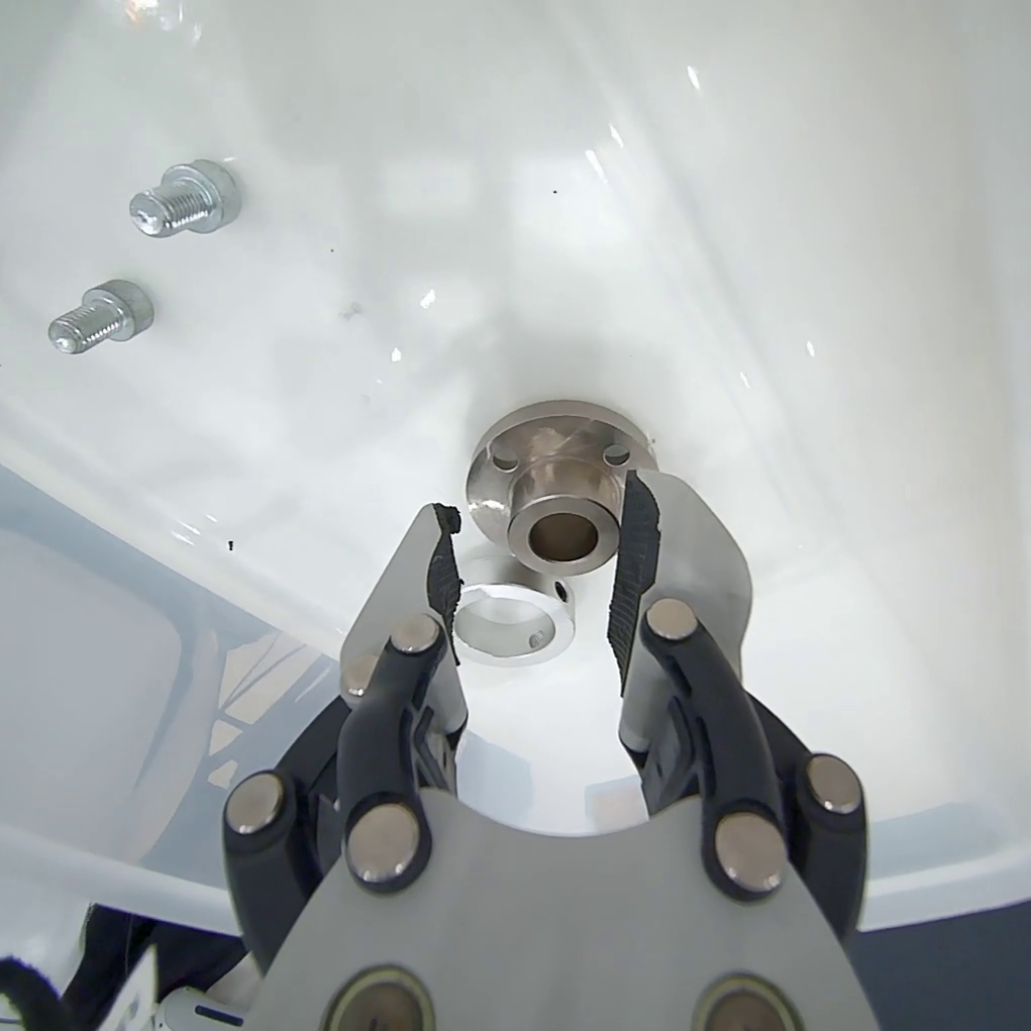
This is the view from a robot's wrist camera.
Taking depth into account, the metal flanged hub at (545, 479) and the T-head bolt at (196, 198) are 9.0 cm apart.
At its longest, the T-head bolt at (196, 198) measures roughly 2.1 cm.
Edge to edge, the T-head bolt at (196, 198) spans 1.3 cm.
